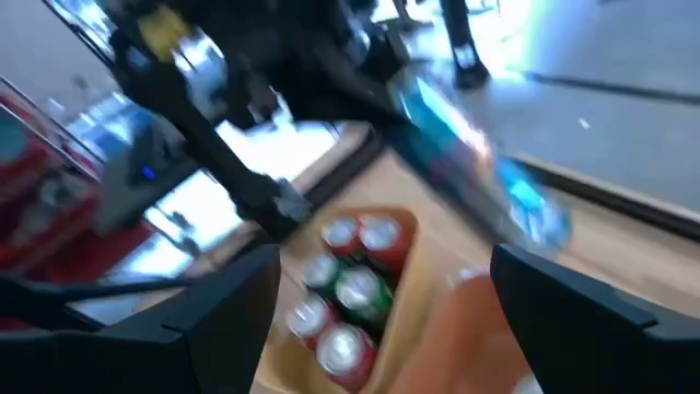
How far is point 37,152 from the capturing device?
1977mm

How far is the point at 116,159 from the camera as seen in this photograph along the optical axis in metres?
1.496

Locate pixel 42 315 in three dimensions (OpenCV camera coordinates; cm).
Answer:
(-49.2, 18.4, 54.7)

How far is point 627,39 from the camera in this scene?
200.9cm

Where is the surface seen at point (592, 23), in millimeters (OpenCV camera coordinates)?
(1508, -1117, 2250)

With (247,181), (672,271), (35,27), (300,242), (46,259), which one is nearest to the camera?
(672,271)

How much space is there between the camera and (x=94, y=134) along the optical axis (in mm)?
2540

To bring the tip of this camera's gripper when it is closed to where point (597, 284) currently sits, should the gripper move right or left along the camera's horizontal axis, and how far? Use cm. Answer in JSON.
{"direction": "right", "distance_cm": 4.0}

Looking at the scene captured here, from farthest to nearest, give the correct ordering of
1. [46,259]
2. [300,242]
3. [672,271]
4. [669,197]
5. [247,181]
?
1. [46,259]
2. [669,197]
3. [300,242]
4. [247,181]
5. [672,271]

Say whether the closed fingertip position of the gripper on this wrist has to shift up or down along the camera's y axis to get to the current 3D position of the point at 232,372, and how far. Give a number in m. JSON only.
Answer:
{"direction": "down", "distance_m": 0.019}

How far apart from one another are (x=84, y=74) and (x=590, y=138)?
323.4cm

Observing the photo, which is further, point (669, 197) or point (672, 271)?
point (669, 197)

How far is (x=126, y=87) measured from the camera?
18.71 inches

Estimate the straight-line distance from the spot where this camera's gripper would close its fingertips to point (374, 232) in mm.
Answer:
392

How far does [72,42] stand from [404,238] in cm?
303.0

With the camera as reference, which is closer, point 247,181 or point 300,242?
point 247,181

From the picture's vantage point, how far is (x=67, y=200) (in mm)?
2130

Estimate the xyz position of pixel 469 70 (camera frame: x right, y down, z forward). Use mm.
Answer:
(763, -860, 2391)

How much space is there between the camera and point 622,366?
0.061 meters

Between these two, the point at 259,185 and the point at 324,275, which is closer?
the point at 324,275

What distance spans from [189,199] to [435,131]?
9.438 ft

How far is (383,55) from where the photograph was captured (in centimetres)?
26.9

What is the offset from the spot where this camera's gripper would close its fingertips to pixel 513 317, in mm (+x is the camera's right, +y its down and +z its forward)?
(31, 13, -15)

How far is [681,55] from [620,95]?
0.365 metres

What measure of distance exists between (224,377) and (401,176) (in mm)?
686

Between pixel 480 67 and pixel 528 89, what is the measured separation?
0.409 meters

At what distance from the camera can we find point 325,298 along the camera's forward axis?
1.546 ft
